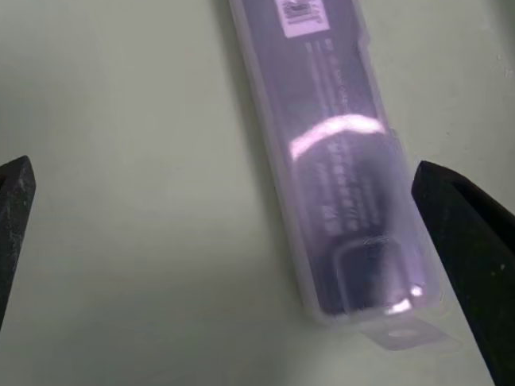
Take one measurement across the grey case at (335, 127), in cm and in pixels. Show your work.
Actual size ≈ 3.5 cm
Endpoints: (265, 145), (385, 115)
Size in the image = sqrt((385 - 265)^2 + (145 - 115)^2) = 124 px
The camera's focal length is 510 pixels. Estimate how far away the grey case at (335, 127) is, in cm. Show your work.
Depth = focal length * actual size / size in the image = 510 * 3.5 / 124 = 14.4 cm
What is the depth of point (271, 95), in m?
0.15
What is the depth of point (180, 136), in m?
0.16
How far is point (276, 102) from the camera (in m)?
0.15
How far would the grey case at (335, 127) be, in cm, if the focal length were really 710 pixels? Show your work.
Depth = focal length * actual size / size in the image = 710 * 3.5 / 124 = 20.0 cm
